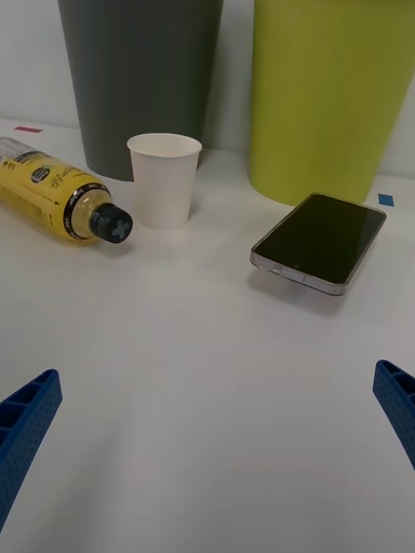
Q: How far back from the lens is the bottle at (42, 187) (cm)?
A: 37.9 cm
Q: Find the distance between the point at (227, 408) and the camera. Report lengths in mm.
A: 257 mm
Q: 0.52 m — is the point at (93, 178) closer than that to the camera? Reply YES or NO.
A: YES
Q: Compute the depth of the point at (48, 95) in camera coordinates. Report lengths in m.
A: 0.694 m
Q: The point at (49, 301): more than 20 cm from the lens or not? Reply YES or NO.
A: YES
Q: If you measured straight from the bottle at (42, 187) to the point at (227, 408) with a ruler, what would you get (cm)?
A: 25.6 cm
